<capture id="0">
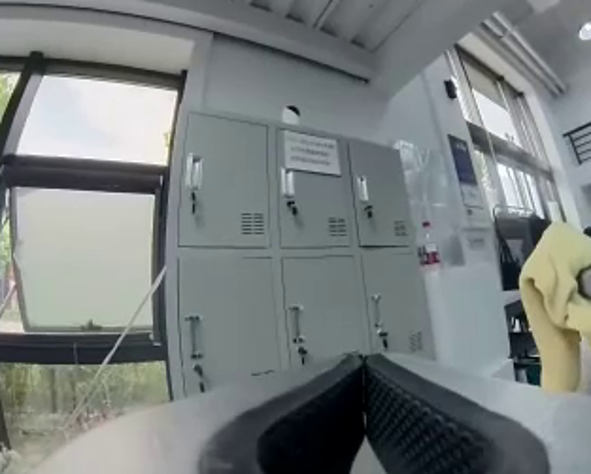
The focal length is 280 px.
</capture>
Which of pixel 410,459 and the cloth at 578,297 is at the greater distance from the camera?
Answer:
the cloth at 578,297
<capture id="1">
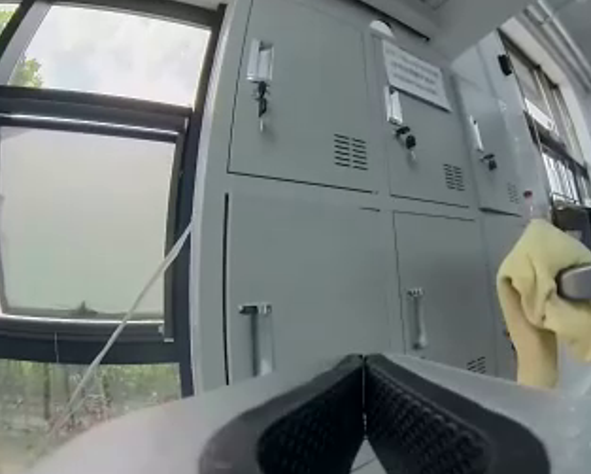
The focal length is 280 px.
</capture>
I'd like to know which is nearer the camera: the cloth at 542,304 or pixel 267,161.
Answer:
the cloth at 542,304
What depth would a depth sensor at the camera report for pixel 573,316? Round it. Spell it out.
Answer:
sixteen centimetres
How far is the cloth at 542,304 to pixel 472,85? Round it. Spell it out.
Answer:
eighty-five centimetres
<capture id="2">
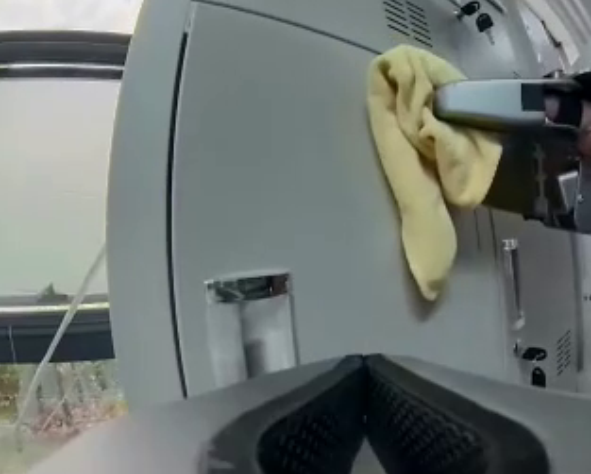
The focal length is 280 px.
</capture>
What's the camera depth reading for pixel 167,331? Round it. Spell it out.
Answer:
fourteen centimetres
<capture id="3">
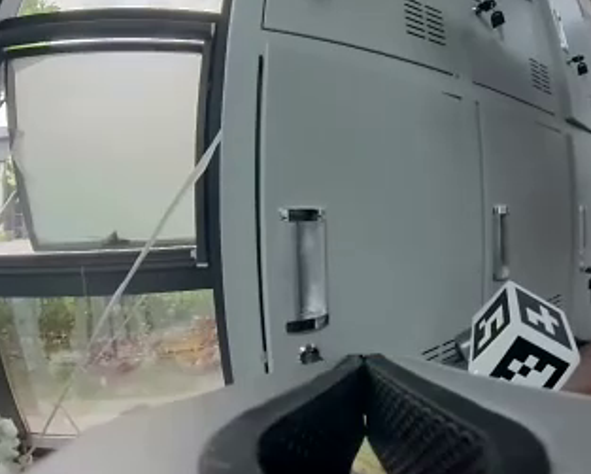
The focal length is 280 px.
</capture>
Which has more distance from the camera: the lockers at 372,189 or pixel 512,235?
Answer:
pixel 512,235
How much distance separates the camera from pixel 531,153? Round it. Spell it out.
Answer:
thirty-five centimetres
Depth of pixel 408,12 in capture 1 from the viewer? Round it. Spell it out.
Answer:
one hundred twenty-eight centimetres
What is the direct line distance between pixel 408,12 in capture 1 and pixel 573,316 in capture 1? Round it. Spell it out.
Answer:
one hundred eighty-two centimetres
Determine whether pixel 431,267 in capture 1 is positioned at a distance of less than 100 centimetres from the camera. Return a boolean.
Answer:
true
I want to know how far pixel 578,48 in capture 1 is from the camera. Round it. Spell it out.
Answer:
two hundred ninety-five centimetres
